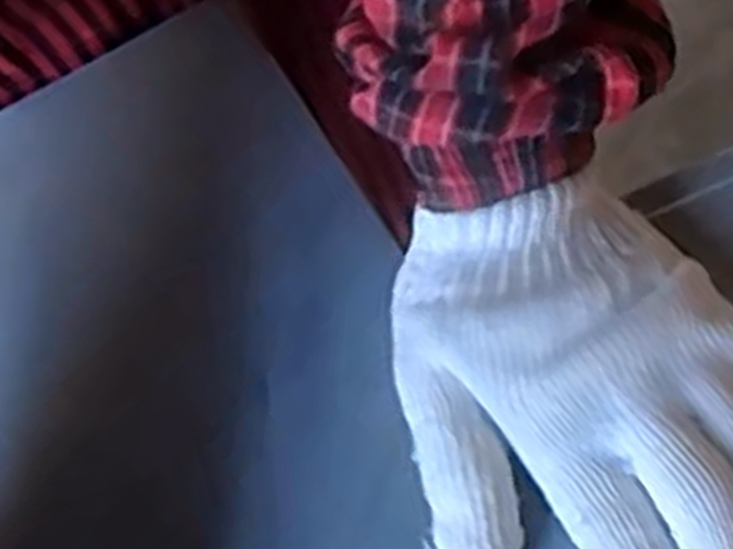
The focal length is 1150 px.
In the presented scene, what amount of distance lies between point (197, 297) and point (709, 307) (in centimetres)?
17.5

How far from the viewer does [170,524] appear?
14.99 inches

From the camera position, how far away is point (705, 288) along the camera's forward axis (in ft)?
1.166

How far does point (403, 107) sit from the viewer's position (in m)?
0.323

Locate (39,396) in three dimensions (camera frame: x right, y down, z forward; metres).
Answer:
(-0.105, 0.039, 0.411)

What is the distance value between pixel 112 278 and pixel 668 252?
19.6 cm

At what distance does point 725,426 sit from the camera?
0.326 meters

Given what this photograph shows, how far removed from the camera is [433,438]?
0.345 metres

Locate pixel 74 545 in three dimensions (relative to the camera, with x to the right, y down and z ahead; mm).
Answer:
(-85, 80, 378)

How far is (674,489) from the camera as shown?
1.067ft

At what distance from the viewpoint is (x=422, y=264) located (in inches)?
14.48

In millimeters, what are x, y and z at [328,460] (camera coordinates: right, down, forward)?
(-10, 58, 378)

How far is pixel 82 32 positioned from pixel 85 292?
4.76 inches

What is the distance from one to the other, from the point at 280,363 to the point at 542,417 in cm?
10.0

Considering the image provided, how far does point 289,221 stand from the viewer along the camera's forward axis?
41.3cm

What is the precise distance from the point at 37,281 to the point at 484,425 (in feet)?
0.592

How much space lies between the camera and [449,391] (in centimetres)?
34.5

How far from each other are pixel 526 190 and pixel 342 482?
0.108 metres
